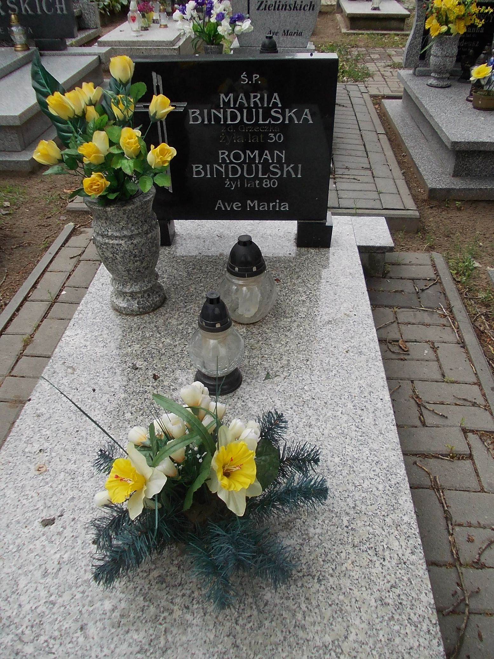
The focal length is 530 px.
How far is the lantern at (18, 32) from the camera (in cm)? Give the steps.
Edges: (13, 12), (22, 51)
Actual size ≈ 28.9 cm
Size in pixels = √((22 − 13)² + (51 − 12)²) = 40 px
Depth = focal length × actual size ÷ size in pixels = 530 × 28.9 ÷ 40 = 382.9 cm
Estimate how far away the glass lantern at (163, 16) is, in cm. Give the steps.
Edges: (163, 4), (163, 28)
Actual size ≈ 21.5 cm
Size in pixels = 28 − 4 = 24 px
Depth = focal length × actual size ÷ size in pixels = 530 × 21.5 ÷ 24 = 474.8 cm
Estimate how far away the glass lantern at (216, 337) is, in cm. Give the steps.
Edges: (216, 291), (216, 396)
Actual size ≈ 25.7 cm
Size in pixels = 396 − 291 = 105 px
Depth = focal length × actual size ÷ size in pixels = 530 × 25.7 ÷ 105 = 129.7 cm
